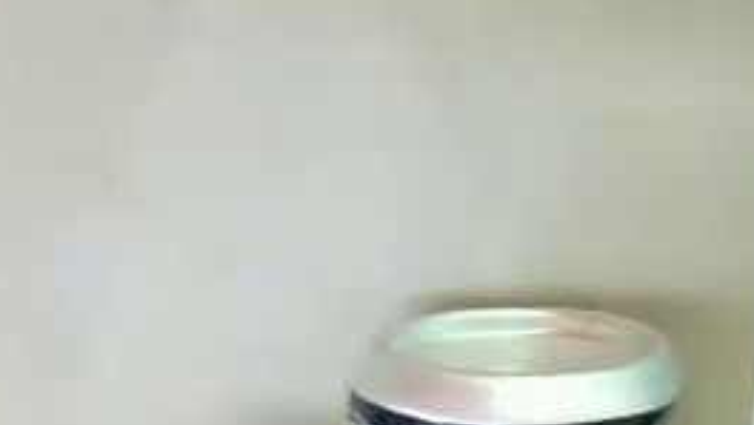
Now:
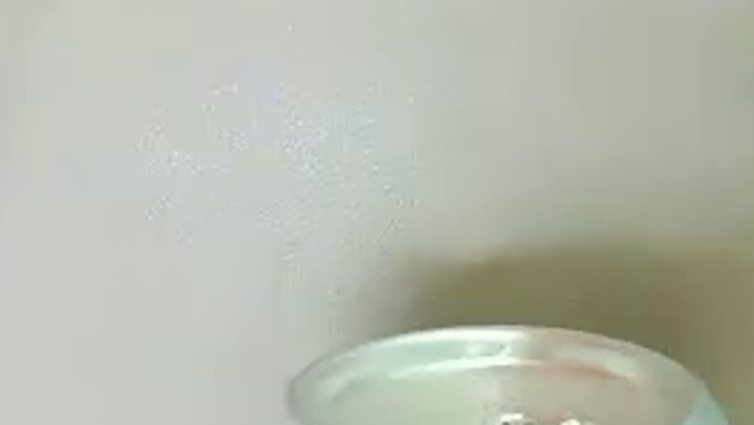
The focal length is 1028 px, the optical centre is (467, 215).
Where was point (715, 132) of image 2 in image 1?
[680, 186]
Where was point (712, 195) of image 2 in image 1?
[678, 237]
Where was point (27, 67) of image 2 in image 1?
[127, 123]
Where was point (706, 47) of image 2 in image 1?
[672, 118]
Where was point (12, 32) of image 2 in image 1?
[116, 95]
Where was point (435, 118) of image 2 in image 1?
[458, 173]
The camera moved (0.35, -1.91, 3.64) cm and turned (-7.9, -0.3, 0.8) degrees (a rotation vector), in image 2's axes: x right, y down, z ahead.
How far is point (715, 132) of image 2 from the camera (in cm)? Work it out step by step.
Same point in image 1: (680, 186)
Lens distortion: small
Without the rotation = (680, 186) rotated by (7.9, 0.3, -0.8) degrees = (687, 39)
Parallax in y = 39 − 132 = -93 px
Pixels from centre = 39 − 215 = -176 px
Depth = (focal length × move down − pixels from centre × move ahead) / parallax = (1028 × (-1.91) − (-176) × 3.64) / (-93) = (-1963.48 − (-640.64)) / (-93) = -1322.84 / (-93) = 14.2 cm
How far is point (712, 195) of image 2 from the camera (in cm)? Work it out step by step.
Same point in image 1: (678, 237)
Lens distortion: small
Without the rotation = (678, 237) rotated by (7.9, 0.3, -0.8) degrees = (684, 92)
Parallax in y = 92 − 195 = -103 px
Pixels from centre = 92 − 215 = -123 px
Depth = (focal length × move down − pixels from centre × move ahead) / parallax = (1028 × (-1.91) − (-123) × 3.64) / (-103) = (-1963.48 − (-447.72)) / (-103) = -1515.76 / (-103) = 14.7 cm
